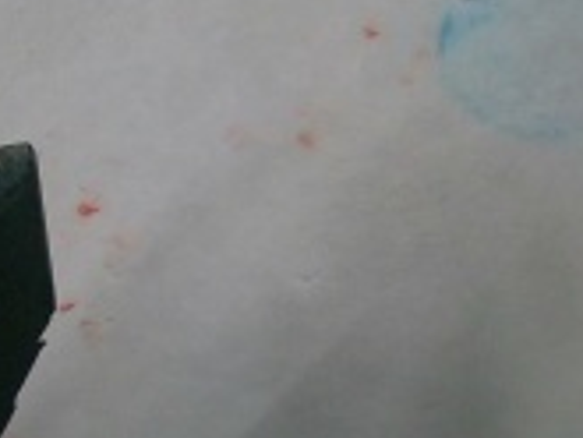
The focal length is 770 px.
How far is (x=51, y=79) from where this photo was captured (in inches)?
6.83

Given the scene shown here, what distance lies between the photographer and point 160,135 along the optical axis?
0.159 metres

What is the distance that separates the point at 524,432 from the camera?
0.384ft

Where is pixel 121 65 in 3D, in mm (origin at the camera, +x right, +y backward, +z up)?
(-38, -171, 34)

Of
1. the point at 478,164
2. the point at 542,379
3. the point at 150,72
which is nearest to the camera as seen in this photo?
the point at 542,379

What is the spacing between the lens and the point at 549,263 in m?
0.130

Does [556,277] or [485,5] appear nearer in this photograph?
[556,277]

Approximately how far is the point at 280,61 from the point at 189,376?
7.0cm

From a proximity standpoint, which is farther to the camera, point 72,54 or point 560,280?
point 72,54

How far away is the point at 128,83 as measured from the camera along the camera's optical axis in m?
0.168

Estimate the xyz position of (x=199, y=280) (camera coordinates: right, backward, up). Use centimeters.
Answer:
(-1.7, -14.1, -1.1)

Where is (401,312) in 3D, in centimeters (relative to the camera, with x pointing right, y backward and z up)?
(1.9, -13.1, -1.6)

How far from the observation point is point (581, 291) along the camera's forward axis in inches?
4.99

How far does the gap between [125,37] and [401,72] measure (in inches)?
2.52

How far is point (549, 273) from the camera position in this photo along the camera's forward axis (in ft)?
0.424

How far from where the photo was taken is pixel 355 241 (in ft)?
0.455

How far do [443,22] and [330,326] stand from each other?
0.231 feet

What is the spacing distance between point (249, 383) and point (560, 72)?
8.4 cm

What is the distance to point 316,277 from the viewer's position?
0.137m

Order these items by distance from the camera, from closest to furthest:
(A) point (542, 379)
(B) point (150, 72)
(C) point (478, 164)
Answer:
(A) point (542, 379) < (C) point (478, 164) < (B) point (150, 72)

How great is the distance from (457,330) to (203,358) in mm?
44

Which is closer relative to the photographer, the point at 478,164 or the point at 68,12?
the point at 478,164

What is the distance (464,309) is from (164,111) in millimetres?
75
